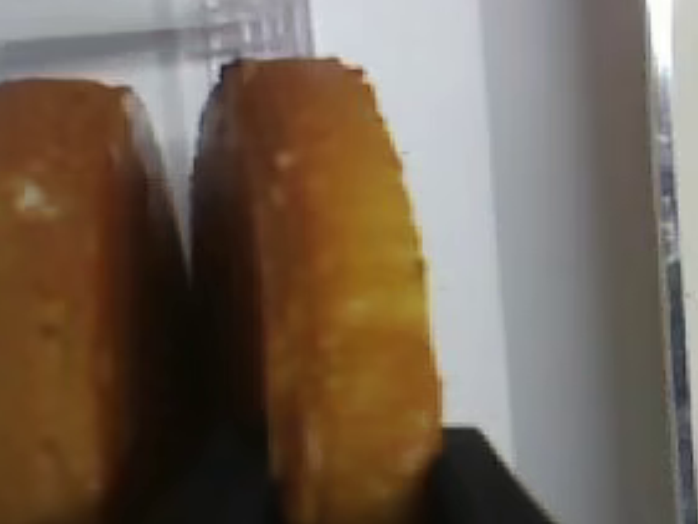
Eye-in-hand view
[request] Checking: how far is the point at (78, 85) from my camera right now, in inches? No need to be exact. Just the number.
[reply] 5
[request] Is the point at (386, 40) nearer than 20 inches to the camera or not? (yes/no)
[reply] yes
[request] How much distance separates the camera from the point at (691, 247), in inches? No need to be exact. Just the number.
[reply] 8
[request] Camera distance of the point at (545, 443), in inches? No need to be exact. Just the number.
[reply] 9
[request] Camera distance of the point at (589, 366), in inches? No need to be exact. Just the number.
[reply] 9
[request] How far off is the point at (113, 517) from whoever took this picture, in inches? No need to be exact. Just the number.
[reply] 4
[request] Less than 3.6 inches from the camera: is that where the point at (694, 475) is? (yes/no)
[reply] no
